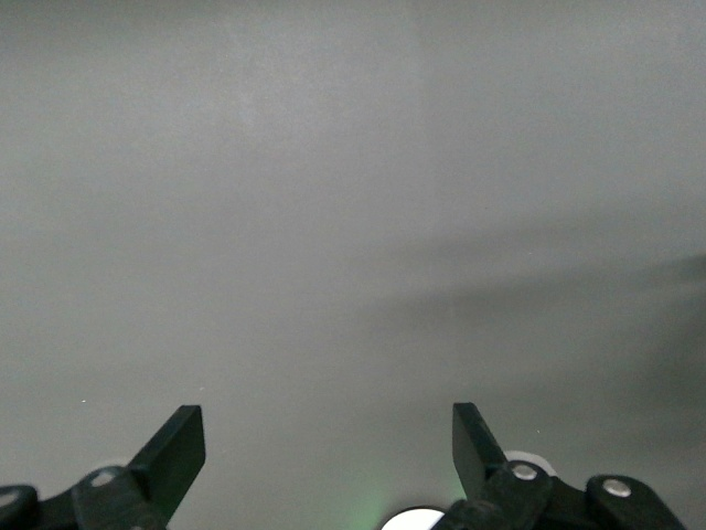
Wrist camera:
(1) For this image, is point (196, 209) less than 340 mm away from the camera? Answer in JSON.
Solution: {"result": false}
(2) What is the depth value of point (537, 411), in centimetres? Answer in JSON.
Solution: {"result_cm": 62.2}
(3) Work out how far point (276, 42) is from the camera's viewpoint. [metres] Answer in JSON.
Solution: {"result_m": 0.501}
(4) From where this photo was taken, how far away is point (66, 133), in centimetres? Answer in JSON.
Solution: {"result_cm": 53.9}
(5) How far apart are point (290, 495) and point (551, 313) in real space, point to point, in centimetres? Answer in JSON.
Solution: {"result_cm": 48.9}
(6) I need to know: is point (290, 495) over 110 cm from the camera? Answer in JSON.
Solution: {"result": false}
